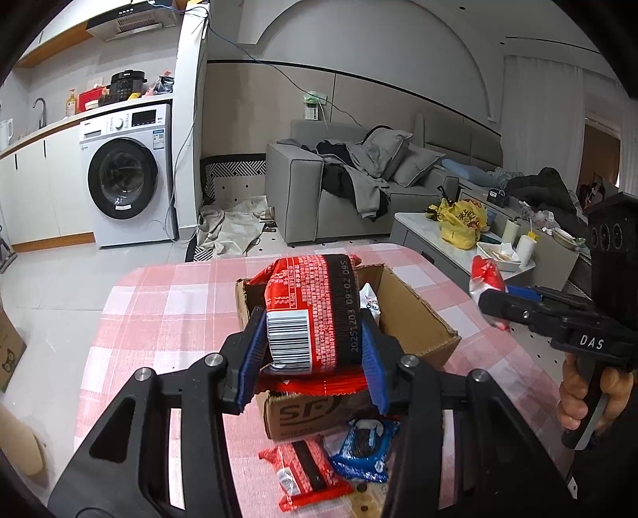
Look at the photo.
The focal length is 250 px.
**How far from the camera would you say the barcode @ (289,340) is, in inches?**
4.1 in.

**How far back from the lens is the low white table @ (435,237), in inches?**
50.6 in.

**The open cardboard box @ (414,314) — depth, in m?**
0.344 m.

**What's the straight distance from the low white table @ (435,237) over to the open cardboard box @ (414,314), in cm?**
109.6 cm.

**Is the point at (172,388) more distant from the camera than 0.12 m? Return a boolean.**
False

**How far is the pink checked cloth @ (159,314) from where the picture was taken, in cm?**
41.5 cm.

